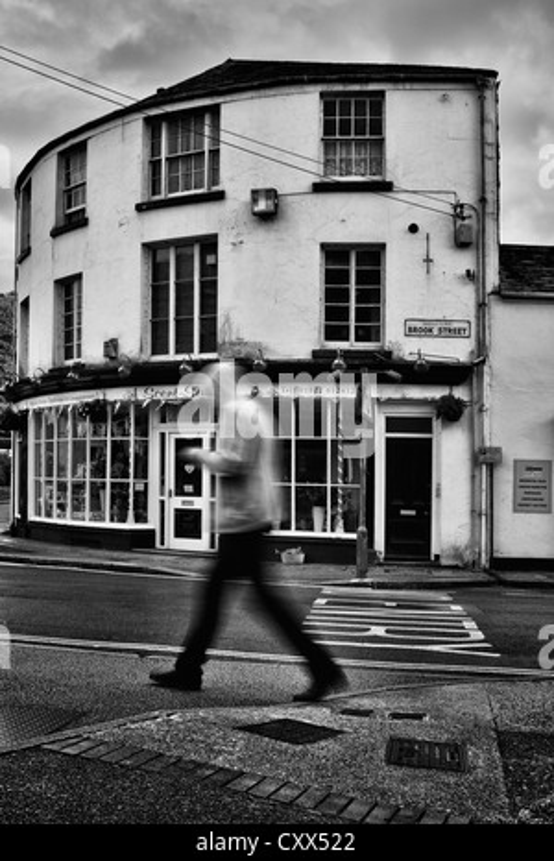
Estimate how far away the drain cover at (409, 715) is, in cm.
540.2
